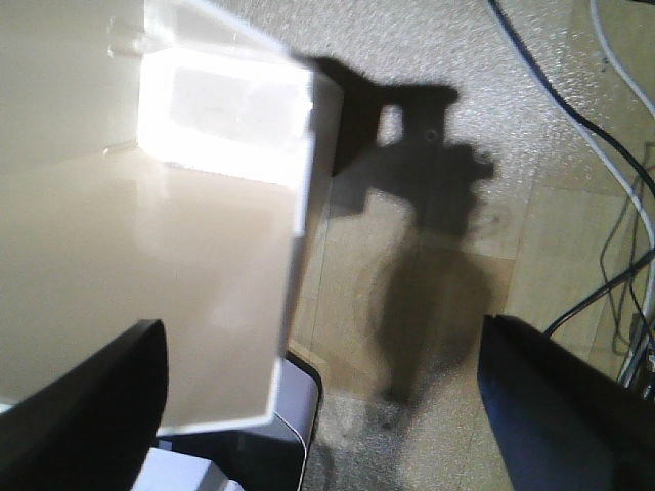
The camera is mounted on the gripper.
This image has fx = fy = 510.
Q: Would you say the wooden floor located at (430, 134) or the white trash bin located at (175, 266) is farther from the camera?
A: wooden floor
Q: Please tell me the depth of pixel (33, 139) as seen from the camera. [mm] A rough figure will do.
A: 462
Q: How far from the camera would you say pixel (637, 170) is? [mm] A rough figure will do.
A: 636
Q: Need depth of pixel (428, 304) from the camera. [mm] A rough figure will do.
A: 713
